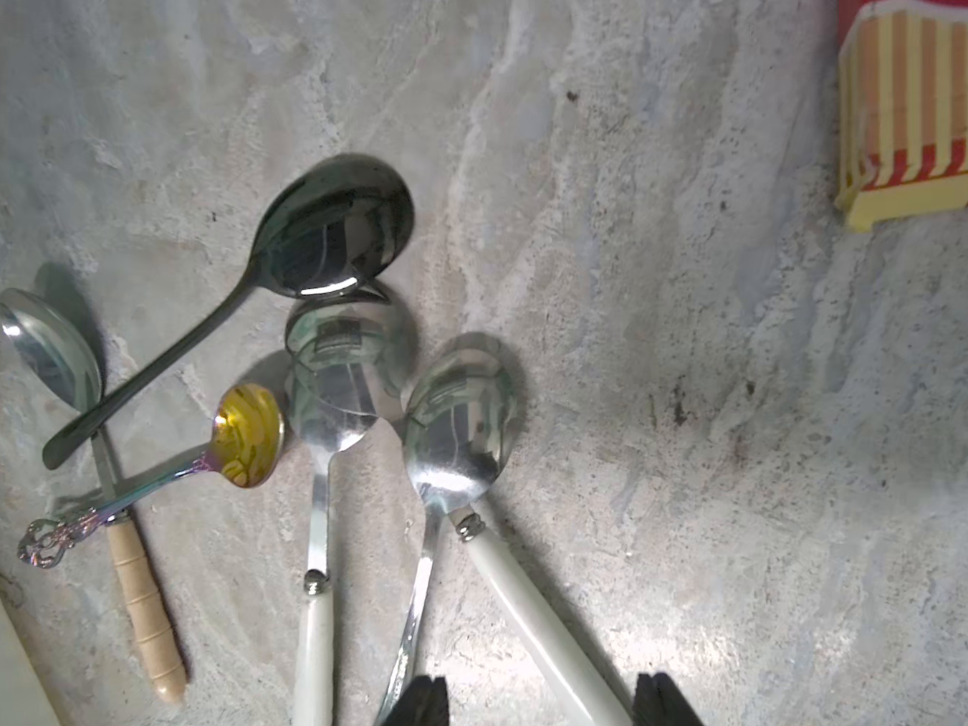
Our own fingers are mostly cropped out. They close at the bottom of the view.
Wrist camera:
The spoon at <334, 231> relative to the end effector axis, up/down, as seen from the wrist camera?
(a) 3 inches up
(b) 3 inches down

(a) 3 inches up

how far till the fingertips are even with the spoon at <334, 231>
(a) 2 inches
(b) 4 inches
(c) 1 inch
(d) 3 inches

(b) 4 inches

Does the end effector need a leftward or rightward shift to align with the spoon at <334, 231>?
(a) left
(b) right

(a) left

